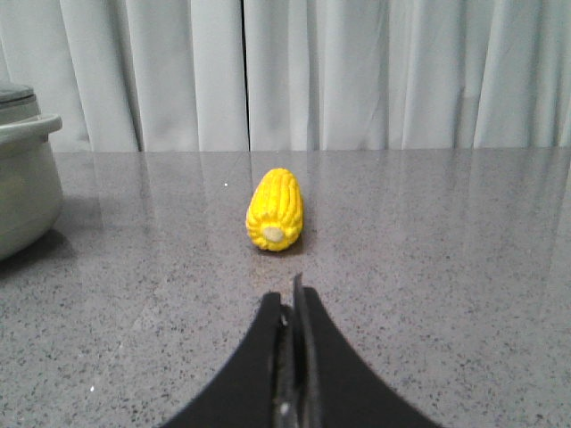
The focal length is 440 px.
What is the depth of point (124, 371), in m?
0.256
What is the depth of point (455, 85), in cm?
72.4
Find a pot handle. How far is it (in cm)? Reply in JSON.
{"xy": [38, 125], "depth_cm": 34.4}
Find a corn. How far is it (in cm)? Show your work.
Position in the image: (274, 218)
Endpoints: (249, 208), (302, 211)
Apparent size = √((302 - 249)² + (211 - 208)²) = 53 px
Physical size ≈ 4.9 cm
Distance from the camera = focal length × physical size / apparent size = 440 × 4.9 / 53 = 40.7 cm
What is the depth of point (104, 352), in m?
0.272
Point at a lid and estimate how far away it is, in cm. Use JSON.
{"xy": [27, 91], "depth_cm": 39.0}
